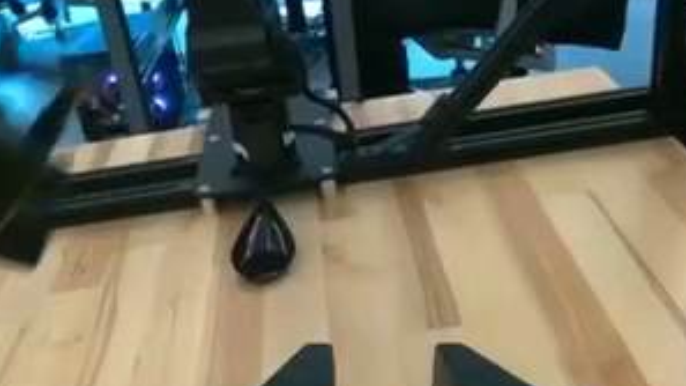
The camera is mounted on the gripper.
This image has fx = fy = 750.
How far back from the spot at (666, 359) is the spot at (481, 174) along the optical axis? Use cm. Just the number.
22.6

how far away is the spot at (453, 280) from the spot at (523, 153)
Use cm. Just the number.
19.6

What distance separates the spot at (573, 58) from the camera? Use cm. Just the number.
216.4

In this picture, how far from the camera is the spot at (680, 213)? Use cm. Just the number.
56.5

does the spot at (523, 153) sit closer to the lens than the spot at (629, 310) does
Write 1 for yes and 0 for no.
0

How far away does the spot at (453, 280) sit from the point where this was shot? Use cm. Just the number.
52.7

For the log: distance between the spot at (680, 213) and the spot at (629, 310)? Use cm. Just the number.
12.7

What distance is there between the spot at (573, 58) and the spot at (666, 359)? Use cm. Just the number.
185.2

